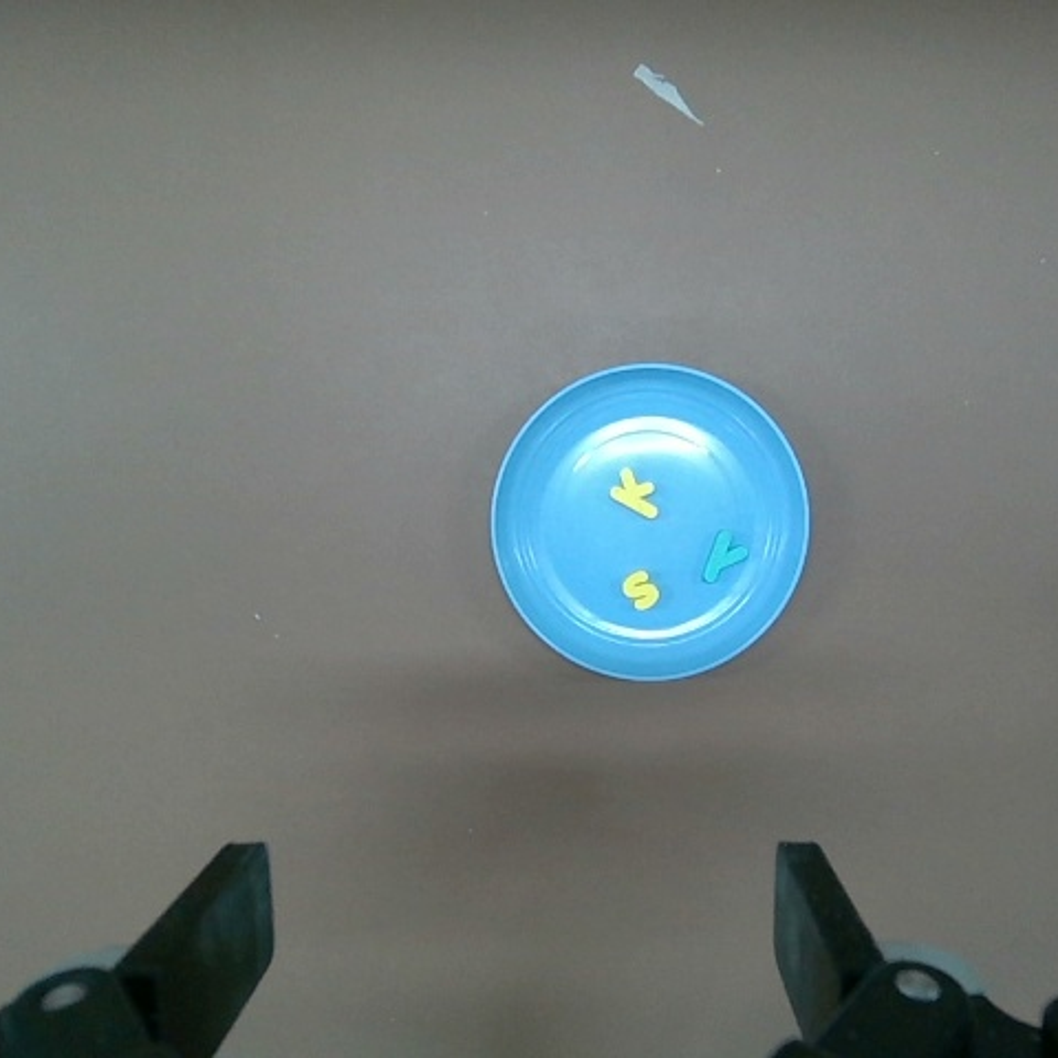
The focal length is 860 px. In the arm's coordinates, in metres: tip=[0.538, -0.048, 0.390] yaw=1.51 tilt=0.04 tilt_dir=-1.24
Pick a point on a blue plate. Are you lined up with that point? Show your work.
Blue plate: pixel (649, 512)
Going straight down, the gripper lands at: (588, 572)
Gap right in the picture ~ 0.040 m
Gap up in the picture ~ 0.038 m
Picture right, in the arm's axes = (cos(yaw), sin(yaw)) = (cos(1.51), sin(1.51)) = (0.061, 0.998)
Picture up, in the arm's axes = (-sin(yaw), cos(yaw)) = (-0.998, 0.061)
Move = gap right * picture right + gap up * picture up = 0.040 * (0.061, 0.998) + 0.038 * (-0.998, 0.061) = (-0.035, 0.042) m
New position = tip + move = (0.538, -0.048) + (-0.035, 0.042) = (0.503, -0.006) m
Distance to move = sqrt((-0.035)**2 + 0.042**2) = 0.055 m
Lined up (within 0.02 m)? 0.055 >= 0.02, so no
